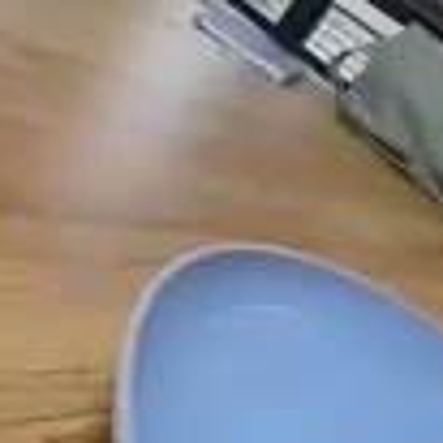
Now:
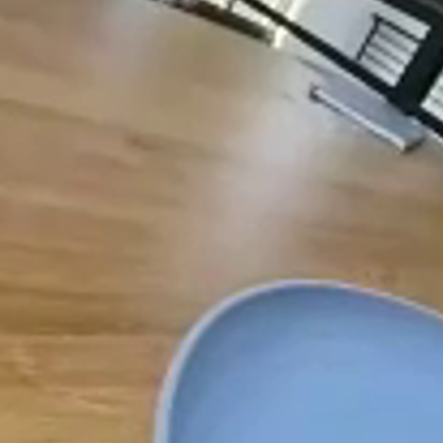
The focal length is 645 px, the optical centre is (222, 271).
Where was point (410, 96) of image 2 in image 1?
[292, 34]
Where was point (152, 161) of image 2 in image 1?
[45, 71]
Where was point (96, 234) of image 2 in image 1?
out of view
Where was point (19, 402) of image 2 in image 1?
out of view
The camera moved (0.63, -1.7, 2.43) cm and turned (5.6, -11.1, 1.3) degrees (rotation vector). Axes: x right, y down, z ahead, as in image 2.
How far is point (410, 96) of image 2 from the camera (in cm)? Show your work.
Match in image 1: (292, 34)
Lens distortion: too large to triangulate
Estimated depth ≈ 128.1 cm
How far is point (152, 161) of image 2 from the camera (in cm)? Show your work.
Match in image 1: (45, 71)
Lens distortion: too large to triangulate
Estimated depth ≈ 36.8 cm
